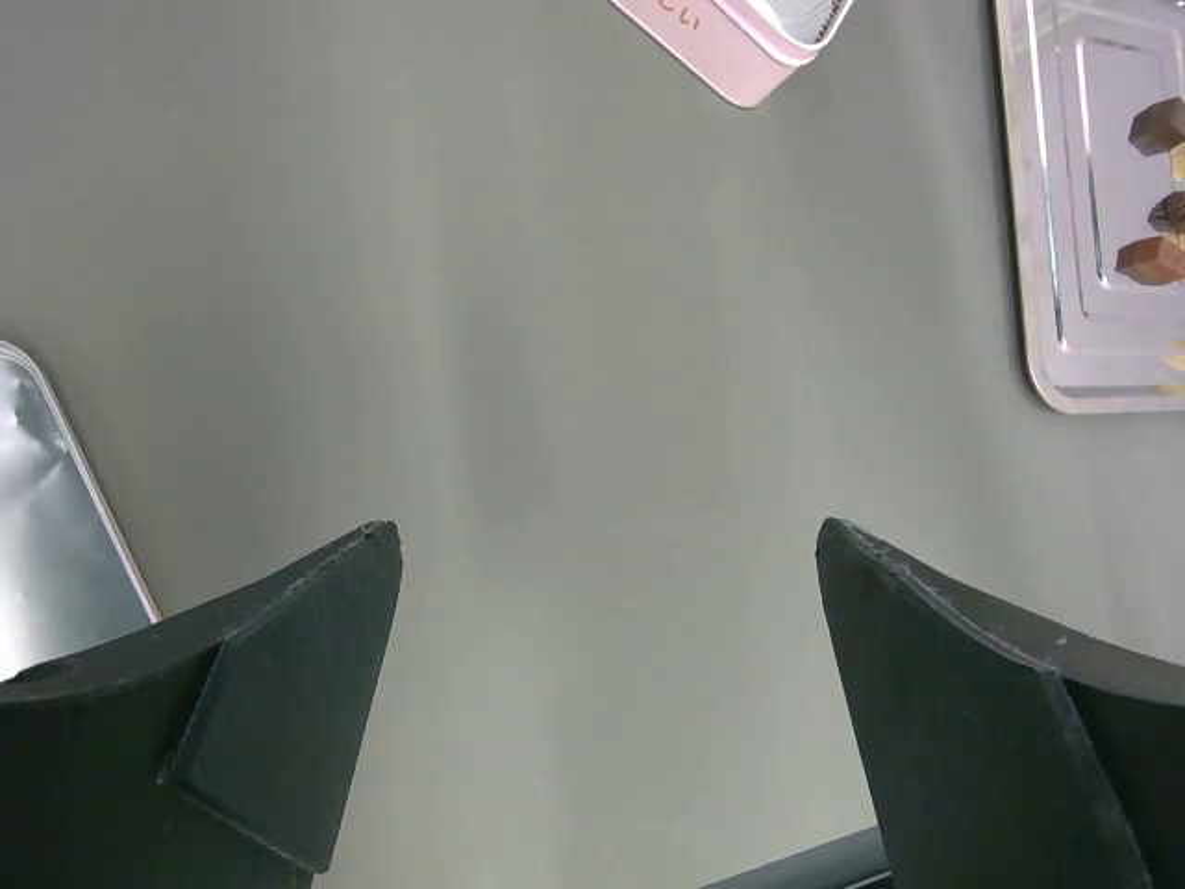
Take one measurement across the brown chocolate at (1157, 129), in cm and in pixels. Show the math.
True span ~ 3.4 cm
Opposite edges: (1157, 104), (1157, 152)
Apparent span = 152 - 104 = 48 px
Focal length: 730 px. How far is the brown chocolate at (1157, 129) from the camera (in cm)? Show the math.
Depth = focal length * true span / apparent span = 730 * 3.4 / 48 = 51.7 cm
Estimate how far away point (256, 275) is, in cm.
30.2
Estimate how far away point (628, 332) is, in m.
0.361
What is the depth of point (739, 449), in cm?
37.9
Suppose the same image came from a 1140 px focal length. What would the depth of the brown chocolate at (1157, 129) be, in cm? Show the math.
Depth = focal length * true span / apparent span = 1140 * 3.4 / 48 = 80.8 cm
